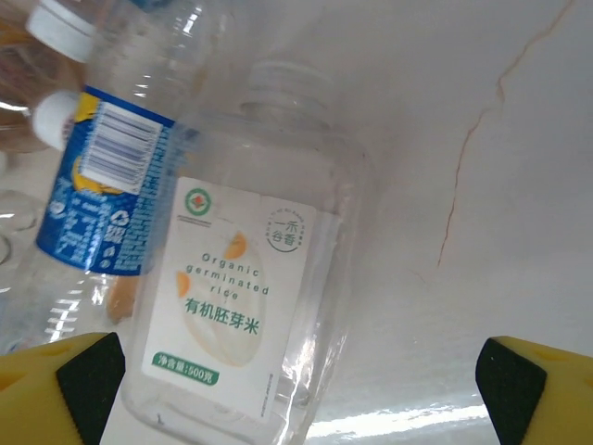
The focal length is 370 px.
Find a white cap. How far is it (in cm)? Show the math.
Location: (52, 120)
Edges: (45, 142), (61, 90)
Span in the image = √((61 - 45)² + (142 - 90)²) = 54 px
Physical span ≈ 2.8 cm
Depth = focal length × physical span / span in the image = 370 × 2.8 / 54 = 19.2 cm
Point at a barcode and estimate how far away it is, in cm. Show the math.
Location: (124, 141)
Edges: (107, 186), (133, 113)
Span in the image = √((133 - 107)² + (186 - 113)²) = 77 px
Physical span ≈ 3.3 cm
Depth = focal length × physical span / span in the image = 370 × 3.3 / 77 = 15.9 cm
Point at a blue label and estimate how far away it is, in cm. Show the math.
Location: (99, 212)
Edges: (84, 268), (135, 106)
Span in the image = √((135 - 84)² + (268 - 106)²) = 170 px
Physical span ≈ 7.4 cm
Depth = focal length × physical span / span in the image = 370 × 7.4 / 170 = 16.1 cm
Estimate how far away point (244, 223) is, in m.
0.142
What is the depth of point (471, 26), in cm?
16.4
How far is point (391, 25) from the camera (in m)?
0.174
